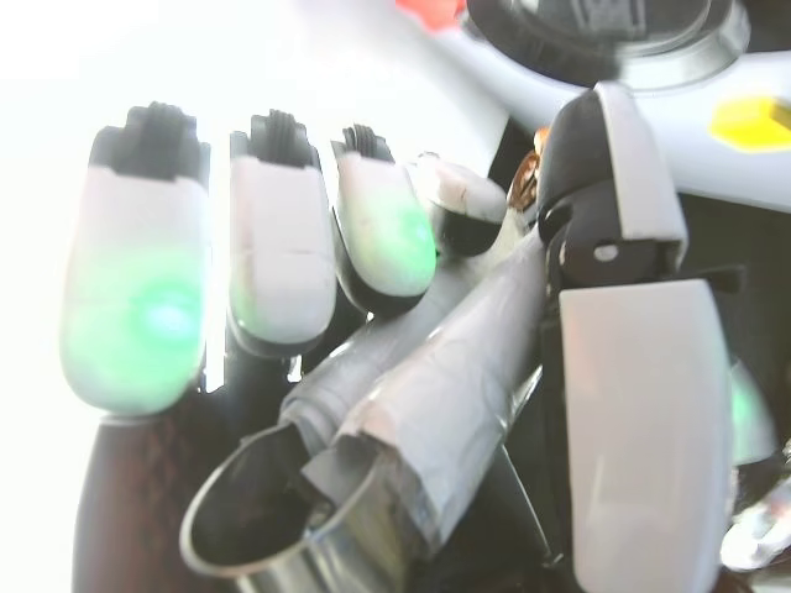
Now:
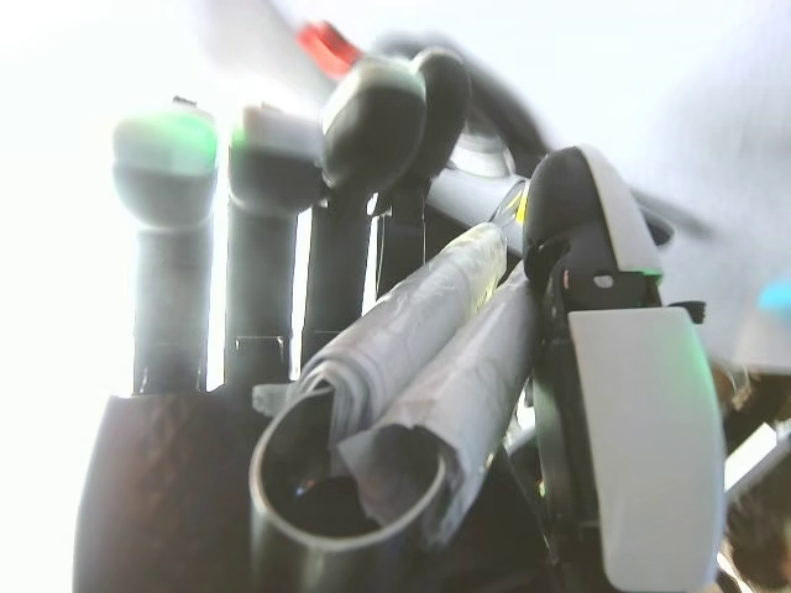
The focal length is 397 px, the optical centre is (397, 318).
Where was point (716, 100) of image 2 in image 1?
out of view
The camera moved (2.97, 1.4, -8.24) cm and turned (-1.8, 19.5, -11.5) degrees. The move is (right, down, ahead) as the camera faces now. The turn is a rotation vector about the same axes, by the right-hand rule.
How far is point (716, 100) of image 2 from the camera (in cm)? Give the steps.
In image 1: out of view, so can't triangulate
Estimated depth ~ 17.1 cm
